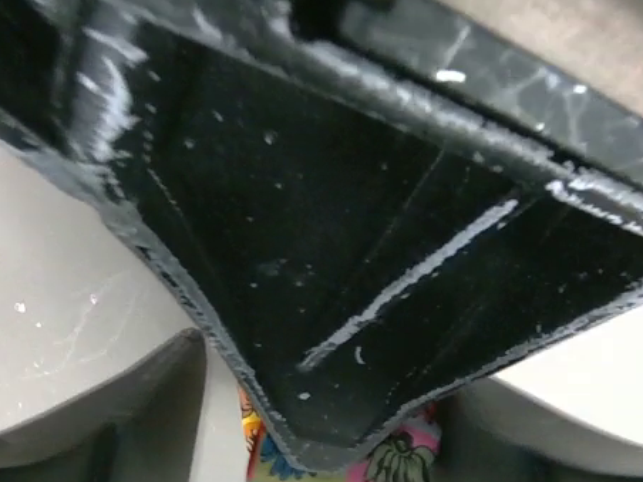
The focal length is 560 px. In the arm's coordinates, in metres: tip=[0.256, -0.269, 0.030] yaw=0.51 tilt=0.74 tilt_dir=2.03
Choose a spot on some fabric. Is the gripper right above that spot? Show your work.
Fabric: pixel (397, 468)
Where the gripper would land: (305, 342)
Offset right in the image: about 0.017 m
Offset up in the image: about -0.014 m
Image right, in the arm's axes = (cos(yaw), sin(yaw)) = (cos(0.51), sin(0.51)) = (0.873, 0.488)
Image up, in the arm's axes = (-sin(yaw), cos(yaw)) = (-0.488, 0.873)
Move = offset right * image right + offset up * image up = 0.017 * (0.873, 0.488) + (-0.014) * (-0.488, 0.873) = (0.022, -0.004) m
New position = tip + move = (0.256, -0.269) + (0.022, -0.004) = (0.278, -0.273) m
Length of the move = sqrt(0.022^2 + (-0.004)^2) = 0.022 m
Lined up (within 0.02 m)? 0.022 >= 0.02, so no
